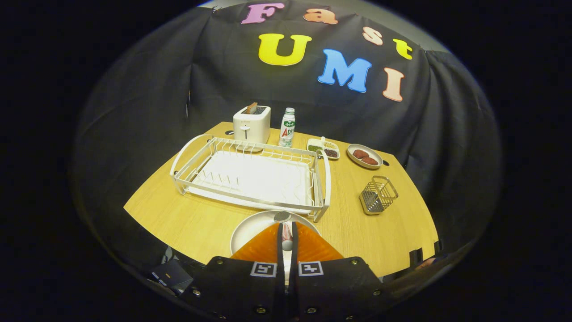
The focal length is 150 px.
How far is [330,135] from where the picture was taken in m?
0.944

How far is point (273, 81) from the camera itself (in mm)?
734

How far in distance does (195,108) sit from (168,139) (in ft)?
0.992

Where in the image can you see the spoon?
(284, 224)

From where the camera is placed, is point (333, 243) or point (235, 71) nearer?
point (333, 243)

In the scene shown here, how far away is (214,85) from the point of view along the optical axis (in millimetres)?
717

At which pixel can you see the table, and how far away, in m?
(197, 218), 0.295 m

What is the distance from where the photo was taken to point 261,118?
47.4 centimetres

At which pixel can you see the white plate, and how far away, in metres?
[250, 228], 0.283 metres

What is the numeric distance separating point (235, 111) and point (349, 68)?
31.54 inches

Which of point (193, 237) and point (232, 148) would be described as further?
point (232, 148)

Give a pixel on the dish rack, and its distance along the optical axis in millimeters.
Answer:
(250, 177), 438 millimeters

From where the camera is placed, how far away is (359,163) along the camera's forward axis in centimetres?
61.6

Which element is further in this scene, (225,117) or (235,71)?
(225,117)

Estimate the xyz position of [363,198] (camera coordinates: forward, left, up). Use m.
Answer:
(0.408, -0.236, -0.115)

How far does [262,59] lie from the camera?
0.637 meters

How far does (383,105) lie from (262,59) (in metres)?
0.850

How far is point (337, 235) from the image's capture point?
0.309m

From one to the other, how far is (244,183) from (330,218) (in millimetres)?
269

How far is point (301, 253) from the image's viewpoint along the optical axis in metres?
0.085

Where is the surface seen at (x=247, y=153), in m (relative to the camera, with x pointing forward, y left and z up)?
(0.547, 0.159, 0.059)
